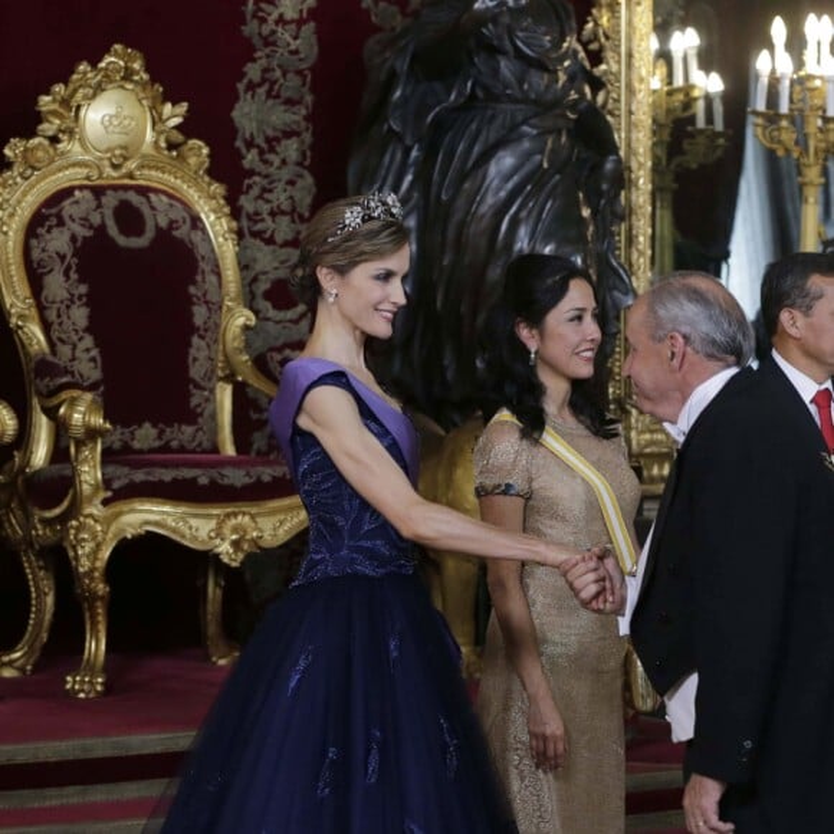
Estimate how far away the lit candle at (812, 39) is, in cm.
1110.6
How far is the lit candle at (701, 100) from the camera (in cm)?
1149.4
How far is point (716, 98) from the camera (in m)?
11.557
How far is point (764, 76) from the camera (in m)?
11.427
